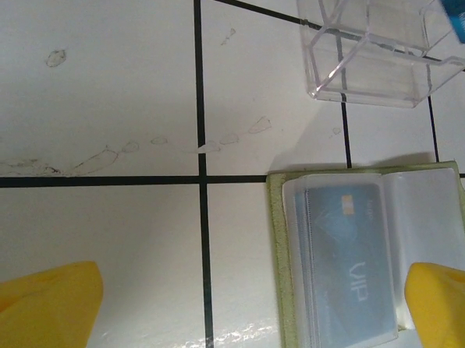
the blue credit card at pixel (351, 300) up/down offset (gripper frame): down 7 centimetres
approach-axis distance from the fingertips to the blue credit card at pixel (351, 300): 5 centimetres
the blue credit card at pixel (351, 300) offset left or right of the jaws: right 6 centimetres
